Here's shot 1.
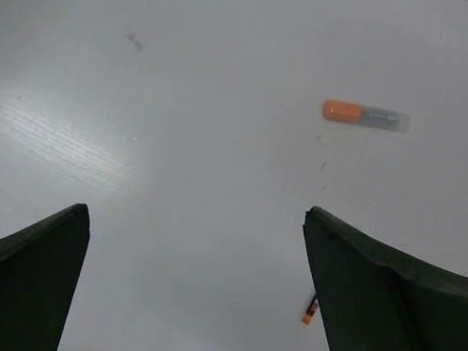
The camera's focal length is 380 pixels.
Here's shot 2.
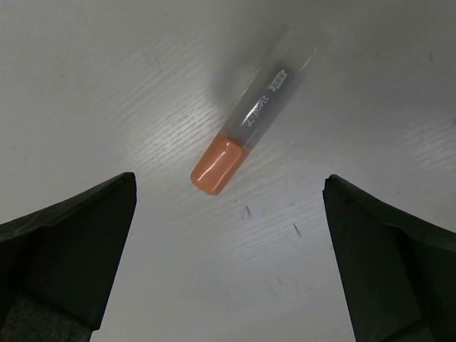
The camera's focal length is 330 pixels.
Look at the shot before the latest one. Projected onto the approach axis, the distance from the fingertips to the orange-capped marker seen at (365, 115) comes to 28.2 cm.
